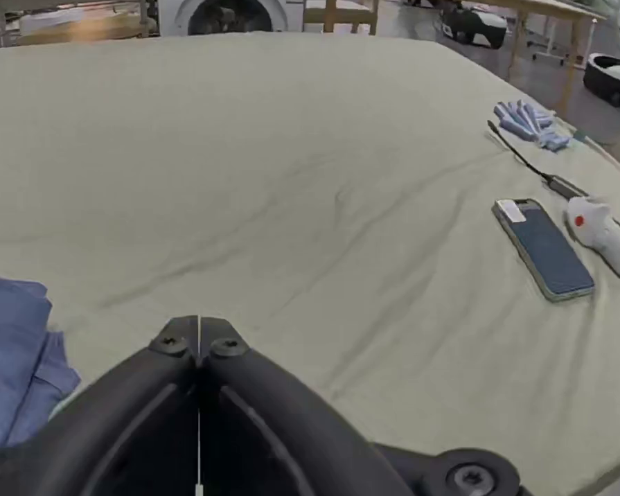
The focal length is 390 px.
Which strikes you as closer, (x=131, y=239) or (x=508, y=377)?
(x=508, y=377)

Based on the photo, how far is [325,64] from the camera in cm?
79.2

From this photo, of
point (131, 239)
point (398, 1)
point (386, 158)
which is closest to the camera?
point (131, 239)

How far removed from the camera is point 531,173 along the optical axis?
1.683ft

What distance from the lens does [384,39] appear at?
106.6 cm

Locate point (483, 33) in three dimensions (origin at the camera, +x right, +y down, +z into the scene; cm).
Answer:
(196.9, -204.7, 354.7)

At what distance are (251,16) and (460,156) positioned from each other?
119.8 centimetres

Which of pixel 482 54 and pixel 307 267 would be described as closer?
pixel 307 267

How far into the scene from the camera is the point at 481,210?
43.2 cm

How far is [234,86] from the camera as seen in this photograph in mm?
648

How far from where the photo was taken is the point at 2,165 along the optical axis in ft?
1.227

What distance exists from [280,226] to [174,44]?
29.81 inches

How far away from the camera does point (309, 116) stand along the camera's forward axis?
0.574 meters

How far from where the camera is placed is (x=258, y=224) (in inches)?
14.63

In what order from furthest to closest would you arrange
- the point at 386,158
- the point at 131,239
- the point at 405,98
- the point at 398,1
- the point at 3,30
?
1. the point at 398,1
2. the point at 3,30
3. the point at 405,98
4. the point at 386,158
5. the point at 131,239

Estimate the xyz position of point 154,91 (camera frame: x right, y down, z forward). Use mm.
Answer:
(-264, -268, 602)

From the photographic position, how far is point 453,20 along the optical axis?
3.567 meters

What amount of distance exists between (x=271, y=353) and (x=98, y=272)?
155 mm

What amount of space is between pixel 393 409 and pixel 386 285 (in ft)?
0.362

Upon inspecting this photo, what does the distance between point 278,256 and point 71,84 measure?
0.583 meters

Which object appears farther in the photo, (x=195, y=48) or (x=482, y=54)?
(x=482, y=54)

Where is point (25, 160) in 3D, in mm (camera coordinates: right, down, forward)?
(-348, -95, 389)

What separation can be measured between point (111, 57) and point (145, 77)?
213mm
